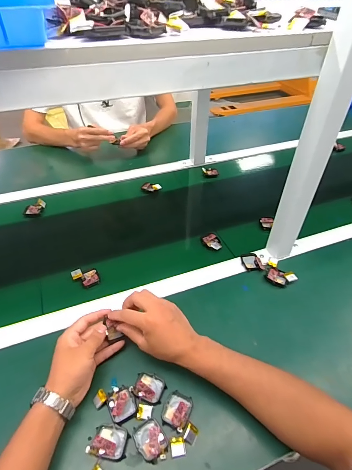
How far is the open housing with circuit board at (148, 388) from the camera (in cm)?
45.0
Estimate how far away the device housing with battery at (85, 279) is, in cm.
60.7
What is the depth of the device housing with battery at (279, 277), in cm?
60.6
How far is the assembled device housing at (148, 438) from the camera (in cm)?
40.3
